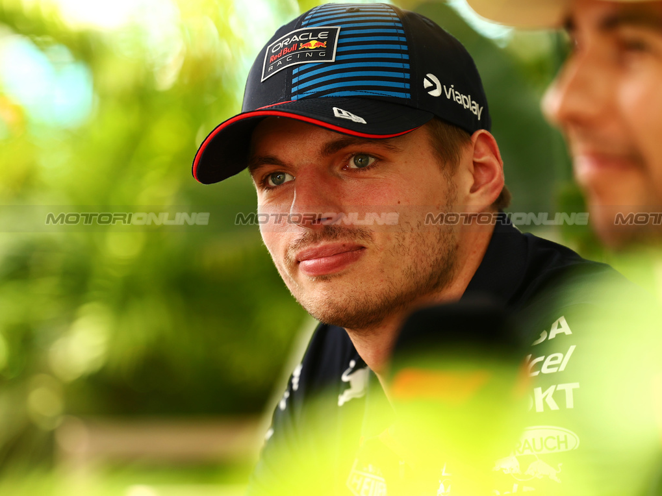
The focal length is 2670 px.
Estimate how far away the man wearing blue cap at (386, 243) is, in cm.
167.7
